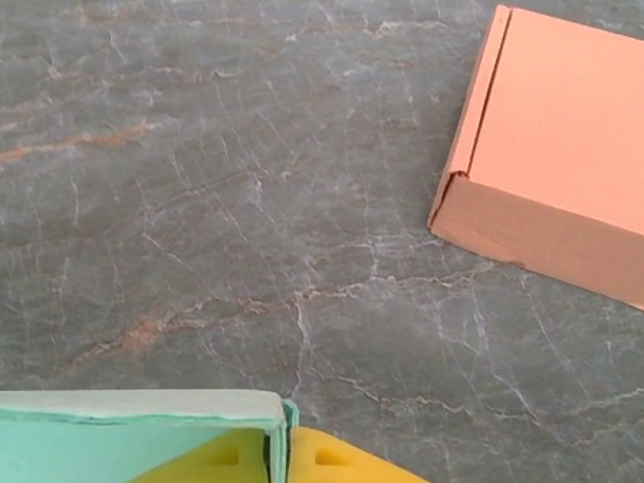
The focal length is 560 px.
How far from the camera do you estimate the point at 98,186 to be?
0.24m

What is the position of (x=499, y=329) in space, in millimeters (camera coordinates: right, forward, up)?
(69, 224, -35)

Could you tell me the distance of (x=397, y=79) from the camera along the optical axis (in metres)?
0.29

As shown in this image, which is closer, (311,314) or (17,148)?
(311,314)

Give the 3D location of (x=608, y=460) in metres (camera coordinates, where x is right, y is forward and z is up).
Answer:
(0.100, 0.202, -0.077)

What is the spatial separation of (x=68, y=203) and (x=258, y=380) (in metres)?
0.12

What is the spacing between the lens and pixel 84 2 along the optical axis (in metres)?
0.30

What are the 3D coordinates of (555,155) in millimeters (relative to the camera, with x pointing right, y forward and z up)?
(87, 216, 32)

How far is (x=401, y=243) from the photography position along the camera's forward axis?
24.0 centimetres

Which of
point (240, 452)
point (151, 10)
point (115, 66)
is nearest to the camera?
point (240, 452)

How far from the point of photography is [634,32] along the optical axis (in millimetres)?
322

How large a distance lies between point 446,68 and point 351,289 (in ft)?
0.46

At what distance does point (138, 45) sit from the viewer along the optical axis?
290 millimetres

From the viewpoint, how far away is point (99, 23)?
0.30 m

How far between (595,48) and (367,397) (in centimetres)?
17.6

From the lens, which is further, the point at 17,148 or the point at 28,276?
the point at 17,148

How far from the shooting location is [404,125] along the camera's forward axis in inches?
10.80

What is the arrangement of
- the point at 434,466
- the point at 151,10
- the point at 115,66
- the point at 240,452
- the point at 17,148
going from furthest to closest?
1. the point at 151,10
2. the point at 115,66
3. the point at 17,148
4. the point at 434,466
5. the point at 240,452

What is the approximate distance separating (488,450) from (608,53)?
0.562 feet

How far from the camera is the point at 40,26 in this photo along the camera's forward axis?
292 mm

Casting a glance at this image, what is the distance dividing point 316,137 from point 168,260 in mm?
92

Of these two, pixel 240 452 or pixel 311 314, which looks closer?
pixel 240 452

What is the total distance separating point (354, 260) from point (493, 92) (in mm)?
88
